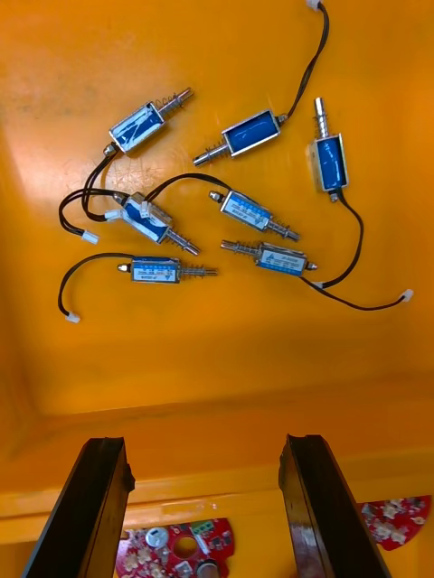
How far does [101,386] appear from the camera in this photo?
0.251m

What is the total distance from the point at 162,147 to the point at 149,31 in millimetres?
64

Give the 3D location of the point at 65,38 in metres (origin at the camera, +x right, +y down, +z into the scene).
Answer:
(-0.082, -0.140, 0.202)

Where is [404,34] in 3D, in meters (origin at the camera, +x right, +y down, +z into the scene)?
(0.111, -0.139, 0.199)

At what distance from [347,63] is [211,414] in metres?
0.232

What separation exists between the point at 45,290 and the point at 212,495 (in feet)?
0.532

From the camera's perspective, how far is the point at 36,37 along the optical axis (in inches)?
7.97

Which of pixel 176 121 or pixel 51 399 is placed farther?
pixel 51 399

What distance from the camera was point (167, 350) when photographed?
0.244 m

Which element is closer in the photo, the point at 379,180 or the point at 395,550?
the point at 379,180

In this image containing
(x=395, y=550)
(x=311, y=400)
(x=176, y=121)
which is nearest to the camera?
(x=176, y=121)

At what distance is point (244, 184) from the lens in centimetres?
21.9

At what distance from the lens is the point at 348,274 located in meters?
0.231

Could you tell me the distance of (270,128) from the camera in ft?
0.656

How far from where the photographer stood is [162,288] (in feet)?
0.769

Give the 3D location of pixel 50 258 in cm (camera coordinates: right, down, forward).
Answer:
(-10.3, -1.4, 23.0)

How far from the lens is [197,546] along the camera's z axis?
0.900 ft

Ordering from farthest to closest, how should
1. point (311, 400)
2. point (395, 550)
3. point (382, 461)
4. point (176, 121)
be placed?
point (395, 550), point (311, 400), point (176, 121), point (382, 461)

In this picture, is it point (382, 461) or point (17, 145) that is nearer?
point (382, 461)

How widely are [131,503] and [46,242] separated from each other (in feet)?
0.537

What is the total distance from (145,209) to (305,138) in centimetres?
10.5

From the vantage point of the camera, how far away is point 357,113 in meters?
0.209

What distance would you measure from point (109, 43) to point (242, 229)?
133 millimetres
